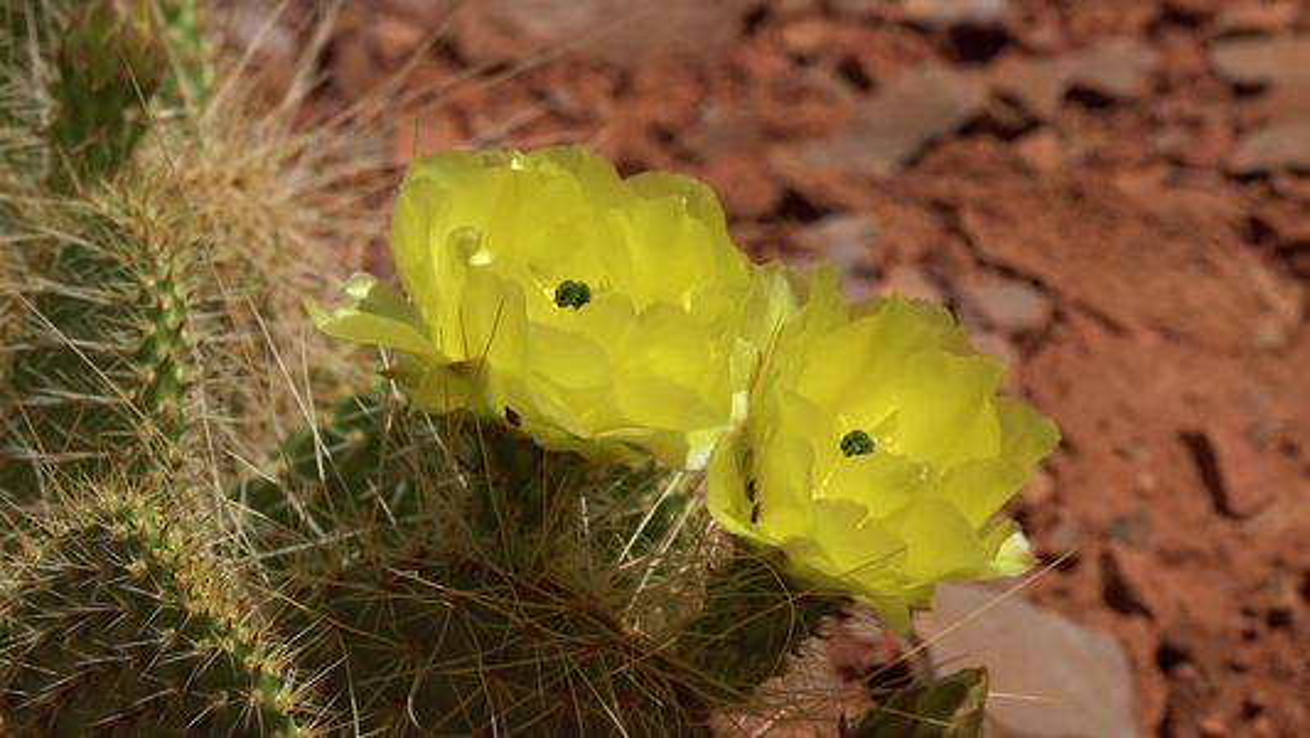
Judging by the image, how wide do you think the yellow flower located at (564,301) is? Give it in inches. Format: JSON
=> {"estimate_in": 2.8}
